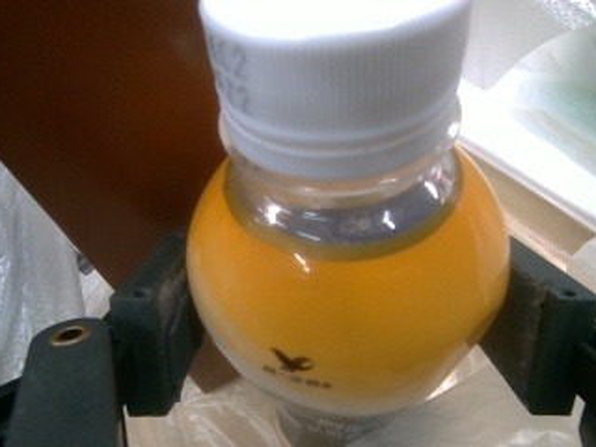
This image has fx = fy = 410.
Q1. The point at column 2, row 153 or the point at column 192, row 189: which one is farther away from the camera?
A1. point at column 192, row 189

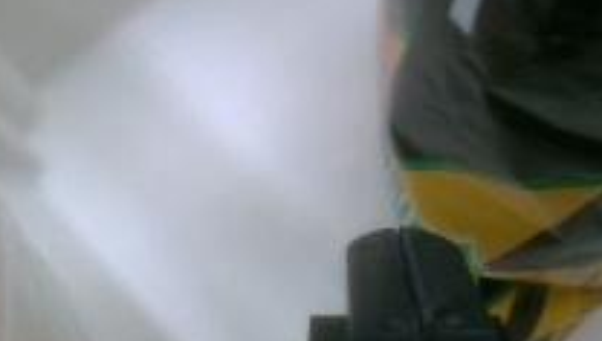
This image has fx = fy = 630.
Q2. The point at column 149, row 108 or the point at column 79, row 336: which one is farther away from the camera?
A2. point at column 149, row 108

